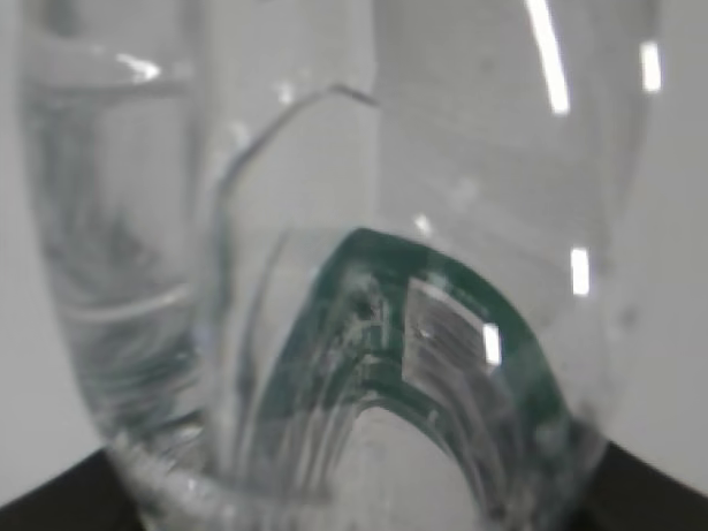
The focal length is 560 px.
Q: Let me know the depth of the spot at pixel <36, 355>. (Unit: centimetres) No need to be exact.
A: Approximately 38 centimetres
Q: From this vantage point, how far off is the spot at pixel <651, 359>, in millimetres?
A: Approximately 290 millimetres
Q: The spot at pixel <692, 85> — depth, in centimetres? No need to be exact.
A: Approximately 27 centimetres
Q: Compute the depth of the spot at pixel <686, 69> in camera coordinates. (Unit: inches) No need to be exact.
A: Approximately 11 inches
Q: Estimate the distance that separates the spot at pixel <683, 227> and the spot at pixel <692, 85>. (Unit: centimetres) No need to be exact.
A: Approximately 7 centimetres
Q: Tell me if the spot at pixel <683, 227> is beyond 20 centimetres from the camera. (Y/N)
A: Y
